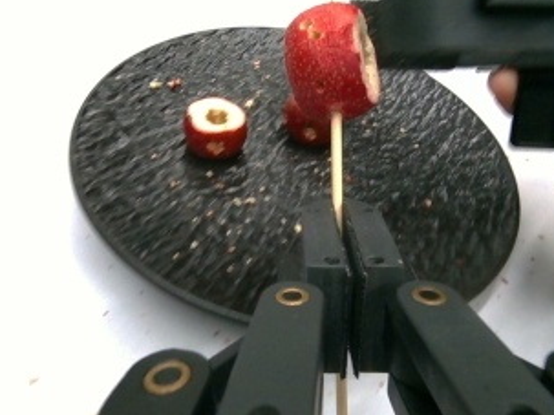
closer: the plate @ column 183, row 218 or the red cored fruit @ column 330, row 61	the red cored fruit
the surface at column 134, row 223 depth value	6 inches
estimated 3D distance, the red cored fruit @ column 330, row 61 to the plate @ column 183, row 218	4 inches
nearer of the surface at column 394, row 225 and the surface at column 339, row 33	the surface at column 339, row 33
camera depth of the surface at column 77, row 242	6 inches
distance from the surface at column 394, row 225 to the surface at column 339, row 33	4 inches
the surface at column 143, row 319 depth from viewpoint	6 inches
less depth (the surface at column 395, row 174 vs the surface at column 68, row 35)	the surface at column 395, row 174
